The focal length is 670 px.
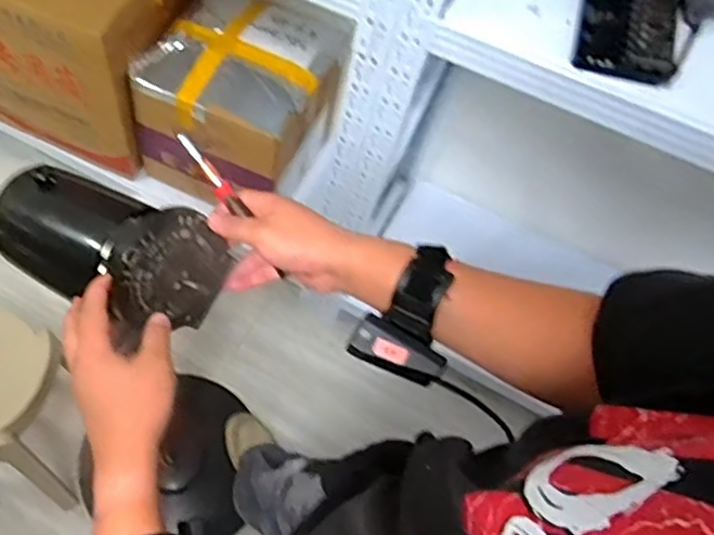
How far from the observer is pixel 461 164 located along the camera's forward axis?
1.637 m

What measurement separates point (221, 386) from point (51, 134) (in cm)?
74.0

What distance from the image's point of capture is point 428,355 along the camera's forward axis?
0.512 metres

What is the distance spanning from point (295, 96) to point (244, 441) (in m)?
0.728

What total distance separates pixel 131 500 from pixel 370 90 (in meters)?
0.756

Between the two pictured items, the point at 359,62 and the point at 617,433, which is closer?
the point at 617,433

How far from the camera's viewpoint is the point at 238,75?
1342 millimetres

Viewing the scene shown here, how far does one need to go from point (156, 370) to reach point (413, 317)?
0.196m

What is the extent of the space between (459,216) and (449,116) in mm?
293

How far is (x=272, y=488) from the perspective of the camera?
0.975 m

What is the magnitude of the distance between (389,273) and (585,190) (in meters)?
1.165

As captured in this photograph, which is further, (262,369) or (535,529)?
(262,369)

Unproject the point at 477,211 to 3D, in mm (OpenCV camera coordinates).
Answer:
(275, -130, 1718)

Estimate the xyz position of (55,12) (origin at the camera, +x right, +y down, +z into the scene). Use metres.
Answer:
(-0.565, -0.482, 1.197)

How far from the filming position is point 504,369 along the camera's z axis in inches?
20.18

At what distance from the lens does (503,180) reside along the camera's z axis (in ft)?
5.348

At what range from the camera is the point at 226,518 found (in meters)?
1.385

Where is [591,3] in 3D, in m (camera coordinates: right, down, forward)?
(0.272, -0.318, 0.910)

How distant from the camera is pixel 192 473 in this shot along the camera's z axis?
54.11 inches

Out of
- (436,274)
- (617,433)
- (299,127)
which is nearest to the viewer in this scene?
(617,433)

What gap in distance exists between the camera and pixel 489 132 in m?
1.534

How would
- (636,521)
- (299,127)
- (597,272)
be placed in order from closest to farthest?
(636,521) < (299,127) < (597,272)

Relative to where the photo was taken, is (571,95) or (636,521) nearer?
(636,521)
